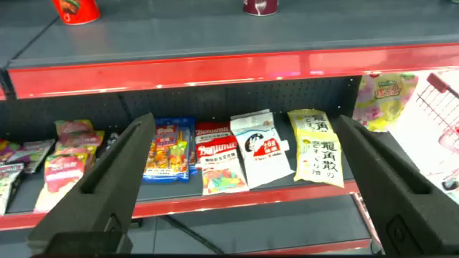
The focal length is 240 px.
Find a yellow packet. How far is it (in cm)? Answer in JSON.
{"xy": [319, 168], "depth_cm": 65.5}
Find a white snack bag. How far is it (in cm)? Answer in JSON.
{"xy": [254, 131], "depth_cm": 71.2}
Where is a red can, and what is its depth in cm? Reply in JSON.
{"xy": [79, 11], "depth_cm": 40.4}
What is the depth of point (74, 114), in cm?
75.0
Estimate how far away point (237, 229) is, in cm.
95.6
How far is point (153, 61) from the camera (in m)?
0.326
